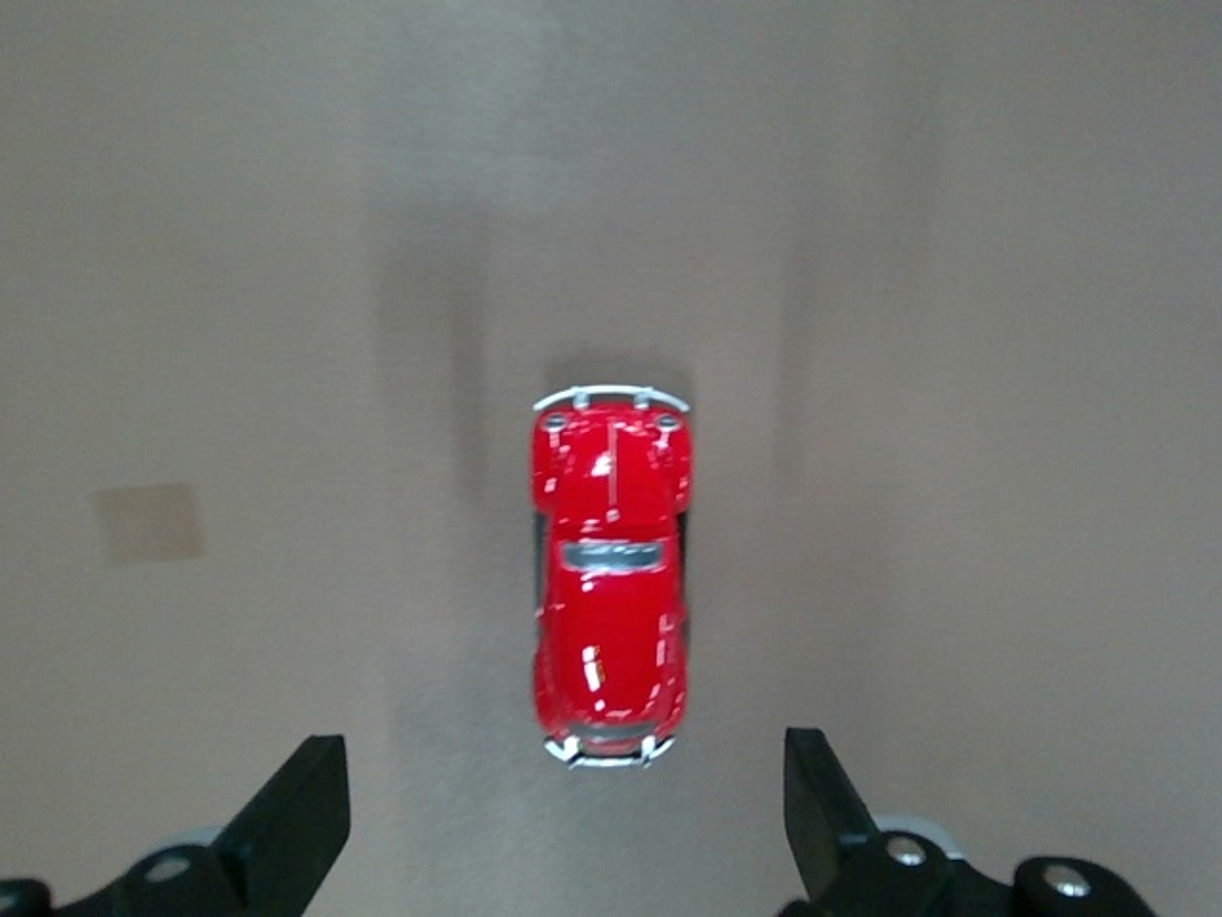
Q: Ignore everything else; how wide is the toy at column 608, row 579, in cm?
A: About 3.9 centimeters.
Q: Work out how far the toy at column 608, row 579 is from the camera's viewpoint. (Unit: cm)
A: It's 19.5 centimeters away.
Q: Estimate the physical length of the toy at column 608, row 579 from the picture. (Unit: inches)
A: 4.4 inches.
